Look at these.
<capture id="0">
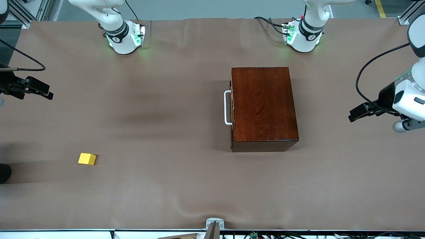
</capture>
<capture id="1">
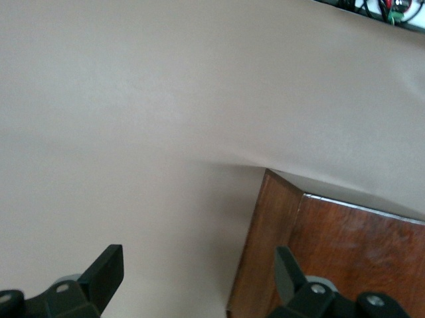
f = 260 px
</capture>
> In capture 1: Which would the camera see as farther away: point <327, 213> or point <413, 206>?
point <413, 206>
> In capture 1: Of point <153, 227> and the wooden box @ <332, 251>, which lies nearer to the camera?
wooden box @ <332, 251>
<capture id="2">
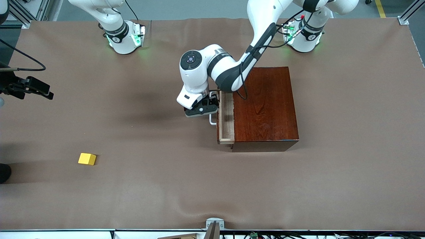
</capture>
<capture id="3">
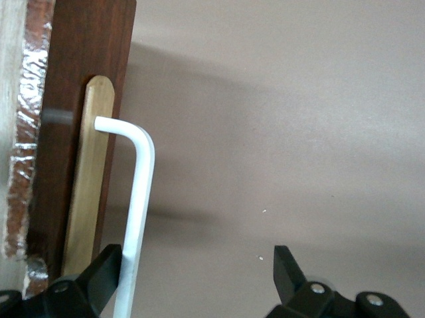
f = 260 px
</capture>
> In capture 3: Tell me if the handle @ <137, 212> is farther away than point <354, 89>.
No
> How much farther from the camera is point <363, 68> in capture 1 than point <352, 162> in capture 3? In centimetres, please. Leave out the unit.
25.5
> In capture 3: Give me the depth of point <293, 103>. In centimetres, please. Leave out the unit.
28.0
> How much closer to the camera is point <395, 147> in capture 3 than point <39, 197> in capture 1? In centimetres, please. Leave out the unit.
26.5
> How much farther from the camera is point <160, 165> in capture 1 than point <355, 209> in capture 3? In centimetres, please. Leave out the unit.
26.1
